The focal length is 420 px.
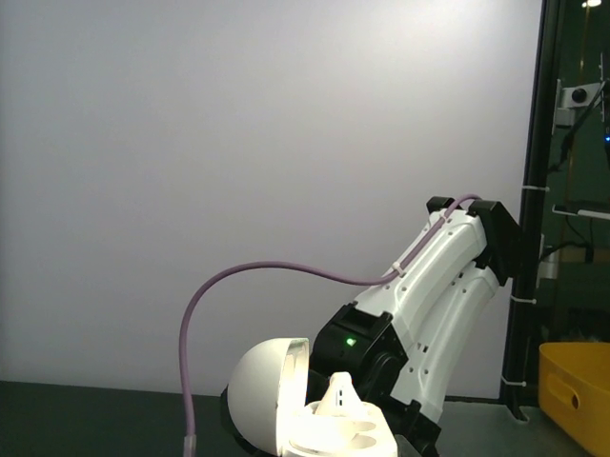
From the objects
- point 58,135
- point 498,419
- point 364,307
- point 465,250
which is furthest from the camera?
point 58,135

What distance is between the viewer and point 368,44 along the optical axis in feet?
2.372

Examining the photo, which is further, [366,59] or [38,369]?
[38,369]

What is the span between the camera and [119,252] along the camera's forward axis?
0.798 m

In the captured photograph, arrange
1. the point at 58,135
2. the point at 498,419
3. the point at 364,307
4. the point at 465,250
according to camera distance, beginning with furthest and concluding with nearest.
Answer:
the point at 58,135 → the point at 498,419 → the point at 465,250 → the point at 364,307

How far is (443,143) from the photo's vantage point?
0.728 m

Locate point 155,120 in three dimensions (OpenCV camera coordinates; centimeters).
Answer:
(-26.8, -19.5, 77.1)

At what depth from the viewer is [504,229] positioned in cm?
47.4

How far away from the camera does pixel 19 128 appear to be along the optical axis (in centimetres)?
79.8

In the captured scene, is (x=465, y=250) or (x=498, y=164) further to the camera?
(x=498, y=164)

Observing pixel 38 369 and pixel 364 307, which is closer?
pixel 364 307

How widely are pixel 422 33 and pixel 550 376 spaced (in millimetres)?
644

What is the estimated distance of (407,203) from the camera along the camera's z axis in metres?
0.744

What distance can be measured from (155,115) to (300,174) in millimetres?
282

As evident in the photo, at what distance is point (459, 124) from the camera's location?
72.1 cm

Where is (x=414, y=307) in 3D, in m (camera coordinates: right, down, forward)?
(0.110, 0.079, 0.409)

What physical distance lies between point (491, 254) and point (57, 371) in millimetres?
814

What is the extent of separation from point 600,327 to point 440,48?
2487 millimetres

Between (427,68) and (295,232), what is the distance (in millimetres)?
376

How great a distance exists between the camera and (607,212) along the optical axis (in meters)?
0.634

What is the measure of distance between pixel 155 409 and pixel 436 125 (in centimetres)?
69.2

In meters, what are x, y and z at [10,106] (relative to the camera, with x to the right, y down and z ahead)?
(-0.535, -0.223, 0.796)

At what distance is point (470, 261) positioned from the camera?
0.484m
